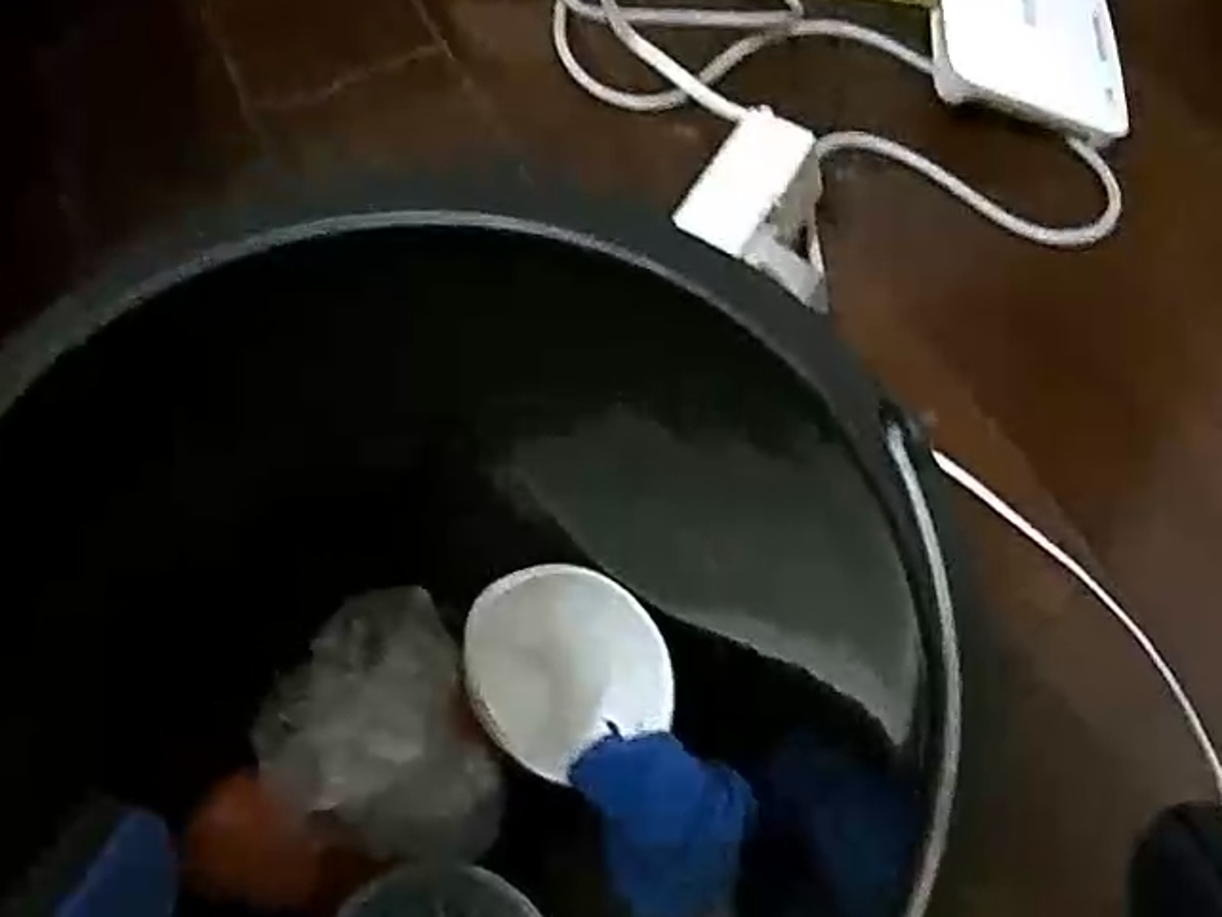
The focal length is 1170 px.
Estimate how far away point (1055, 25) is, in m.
0.592
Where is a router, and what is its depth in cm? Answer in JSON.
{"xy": [1038, 25], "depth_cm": 58.9}
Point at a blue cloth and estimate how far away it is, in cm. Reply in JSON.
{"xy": [675, 826], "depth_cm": 35.7}
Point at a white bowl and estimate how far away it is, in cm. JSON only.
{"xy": [567, 670], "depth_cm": 37.3}
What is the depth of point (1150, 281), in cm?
54.9
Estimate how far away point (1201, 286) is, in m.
0.547
